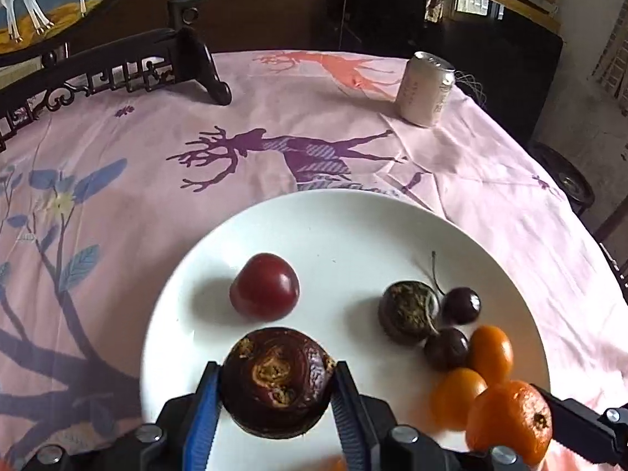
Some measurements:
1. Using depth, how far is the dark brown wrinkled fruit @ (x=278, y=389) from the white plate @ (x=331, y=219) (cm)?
Around 16.2 centimeters.
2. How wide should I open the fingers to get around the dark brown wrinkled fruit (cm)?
About 3.5 centimeters.
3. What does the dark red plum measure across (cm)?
About 3.8 centimeters.
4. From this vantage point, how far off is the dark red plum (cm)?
I'd estimate 18.6 centimeters.
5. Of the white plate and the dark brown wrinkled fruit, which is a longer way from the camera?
The farther one is the white plate.
